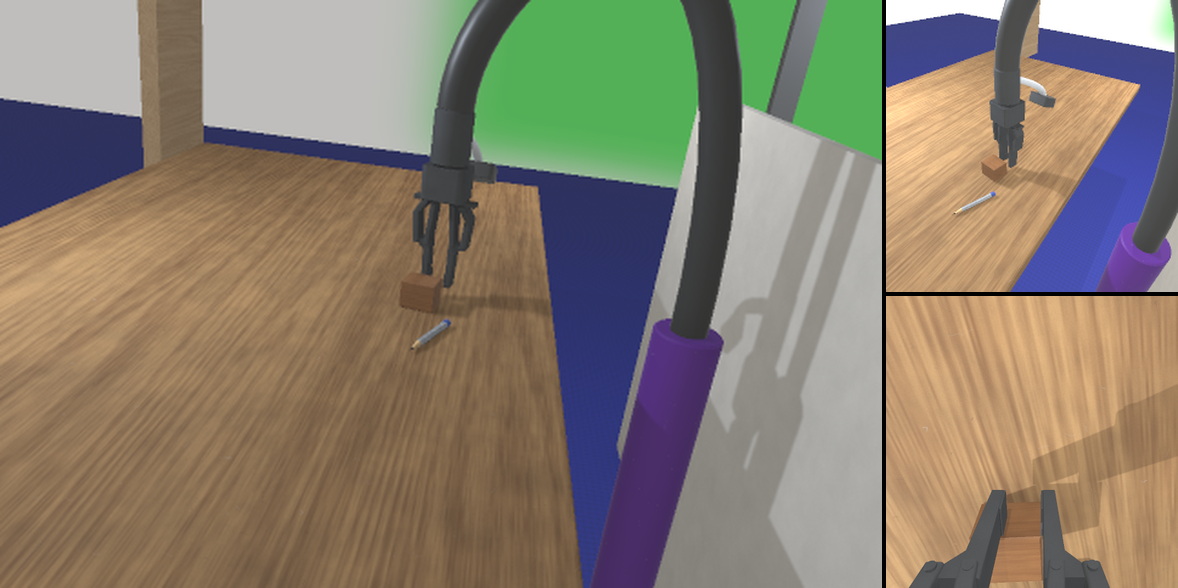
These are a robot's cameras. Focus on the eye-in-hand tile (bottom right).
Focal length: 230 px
what is distance between the surface at [1064, 513] and the surface at [982, 459] Roughly 7.9 cm.
Say the depth of the block at [1019, 544]. I'd say 14.8 cm.
Let me know the depth of the surface at [910, 413]. Somewhere near 15.7 cm.
Can you estimate how far the surface at [1100, 484] is from the block at [1019, 544]? They're about 7.4 cm apart.
What distance is there between the surface at [973, 498] and the surface at [910, 413]? 7.5 cm
Of the surface at [920, 420] and the surface at [1064, 513], which has the smaller depth? I'd say the surface at [920, 420].
